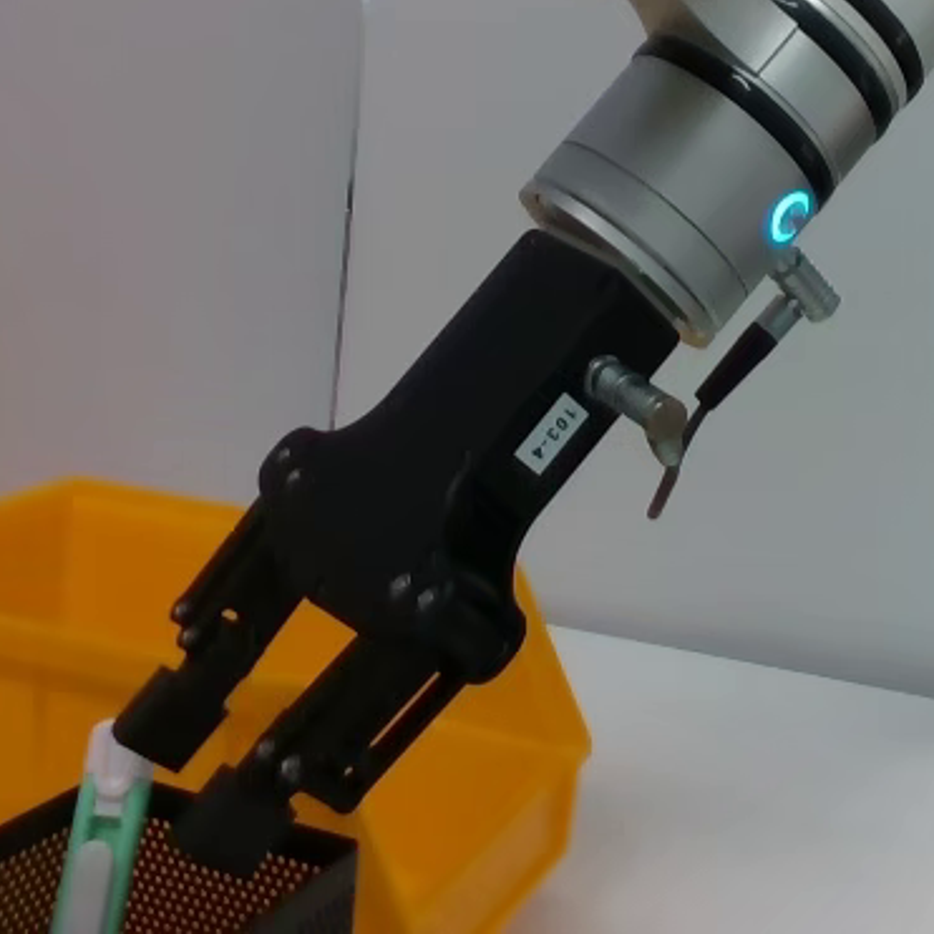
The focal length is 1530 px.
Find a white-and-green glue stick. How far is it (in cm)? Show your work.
Pixel: (104, 834)
Edges: (71, 824), (140, 839)
Apparent span = sqrt((140 - 71)**2 + (839 - 824)**2) = 71 px
Real span ~ 1.6 cm
Distance from the camera = focal length * real span / apparent span = 1530 * 1.6 / 71 = 34.5 cm
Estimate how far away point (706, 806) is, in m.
0.63
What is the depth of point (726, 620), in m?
0.83
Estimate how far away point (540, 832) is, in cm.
50.4
